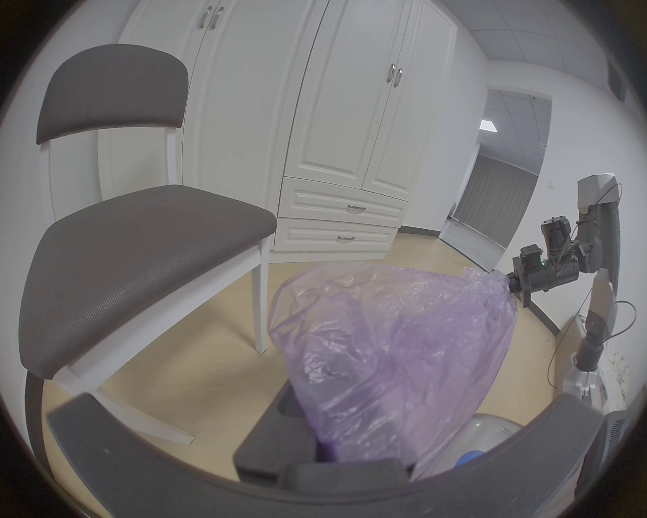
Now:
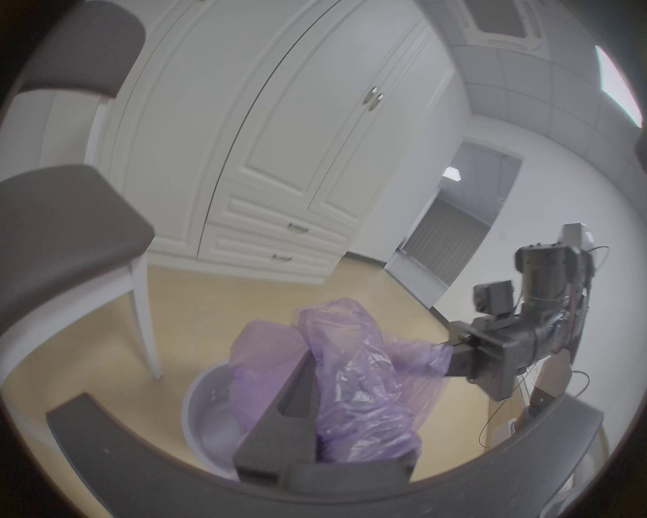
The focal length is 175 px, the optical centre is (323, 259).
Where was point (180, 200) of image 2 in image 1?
[252, 203]
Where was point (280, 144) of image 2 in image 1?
[327, 137]
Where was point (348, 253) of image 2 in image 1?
[402, 227]
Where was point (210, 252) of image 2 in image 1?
[284, 243]
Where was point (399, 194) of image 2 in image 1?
[440, 158]
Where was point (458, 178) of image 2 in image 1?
[495, 130]
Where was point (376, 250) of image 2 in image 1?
[428, 221]
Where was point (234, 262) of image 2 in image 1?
[305, 249]
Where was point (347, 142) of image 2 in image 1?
[383, 121]
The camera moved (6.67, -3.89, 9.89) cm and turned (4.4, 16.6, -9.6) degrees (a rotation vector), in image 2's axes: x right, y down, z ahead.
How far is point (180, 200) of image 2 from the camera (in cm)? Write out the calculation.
Match in image 1: (252, 203)
Lens distortion: too large to triangulate
Estimated depth ≈ 49.5 cm
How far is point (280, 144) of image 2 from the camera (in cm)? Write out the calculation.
Match in image 1: (327, 137)
Lens distortion: too large to triangulate
Estimated depth ≈ 56.4 cm
